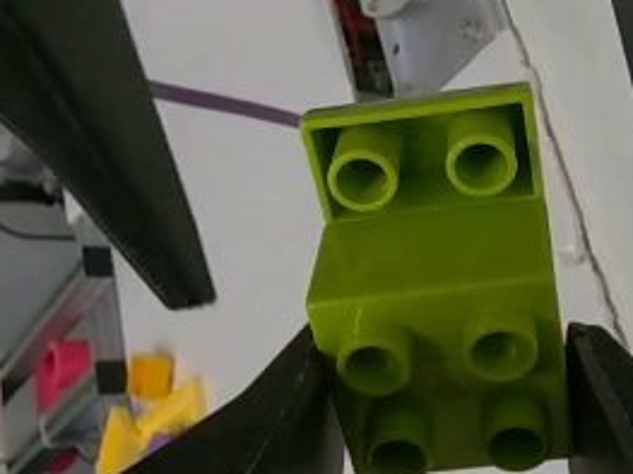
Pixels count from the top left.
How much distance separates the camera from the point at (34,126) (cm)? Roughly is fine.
14
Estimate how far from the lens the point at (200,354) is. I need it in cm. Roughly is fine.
74
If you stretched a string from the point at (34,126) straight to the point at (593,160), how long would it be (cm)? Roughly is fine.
32
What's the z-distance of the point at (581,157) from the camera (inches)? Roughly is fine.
17
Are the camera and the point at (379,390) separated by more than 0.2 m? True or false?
false
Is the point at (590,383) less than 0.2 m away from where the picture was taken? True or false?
true
